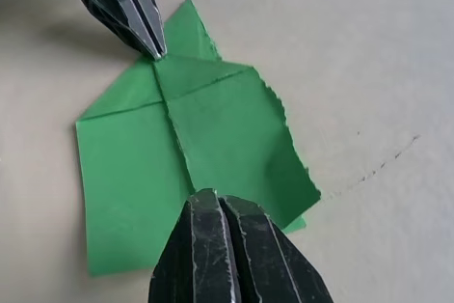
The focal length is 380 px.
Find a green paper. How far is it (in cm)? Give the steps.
Pixel: (191, 122)
Endpoints: (80, 156), (281, 104)
Size in the image = √((281 - 80)² + (156 - 104)²) = 208 px
True size ≈ 8.4 cm
Distance from the camera = focal length · true size / size in the image = 380 · 8.4 / 208 = 15.3 cm
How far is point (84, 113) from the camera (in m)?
0.166
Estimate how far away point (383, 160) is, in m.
0.133
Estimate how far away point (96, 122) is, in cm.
16.3
